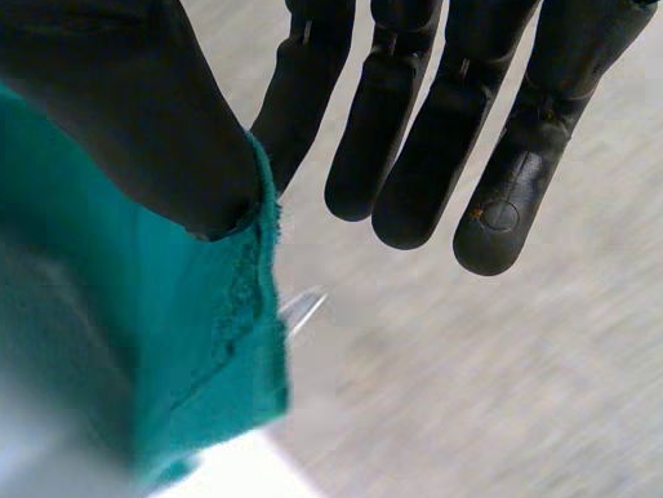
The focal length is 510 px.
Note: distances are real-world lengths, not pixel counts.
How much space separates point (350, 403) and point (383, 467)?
7.5 centimetres

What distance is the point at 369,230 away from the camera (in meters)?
0.517

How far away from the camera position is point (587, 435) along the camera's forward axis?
489 millimetres

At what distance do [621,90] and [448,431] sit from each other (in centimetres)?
37.0

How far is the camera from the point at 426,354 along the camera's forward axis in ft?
1.677

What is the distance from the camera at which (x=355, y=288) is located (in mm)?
520

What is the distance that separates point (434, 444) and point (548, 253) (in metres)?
0.223

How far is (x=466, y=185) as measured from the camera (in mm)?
501

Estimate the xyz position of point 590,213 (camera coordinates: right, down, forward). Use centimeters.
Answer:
(24.8, -3.4, 48.6)

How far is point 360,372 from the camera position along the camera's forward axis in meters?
0.521

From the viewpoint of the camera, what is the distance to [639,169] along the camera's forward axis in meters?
0.478

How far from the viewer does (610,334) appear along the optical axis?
0.485 metres

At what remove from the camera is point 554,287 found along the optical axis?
0.492 metres

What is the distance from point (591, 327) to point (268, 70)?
0.411 m

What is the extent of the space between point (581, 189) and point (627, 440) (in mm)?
248

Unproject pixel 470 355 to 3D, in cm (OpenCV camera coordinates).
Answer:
(13.8, 10.6, 50.5)

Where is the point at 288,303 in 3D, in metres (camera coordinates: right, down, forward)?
(-0.045, 0.057, 0.531)

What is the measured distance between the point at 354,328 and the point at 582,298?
0.735 ft
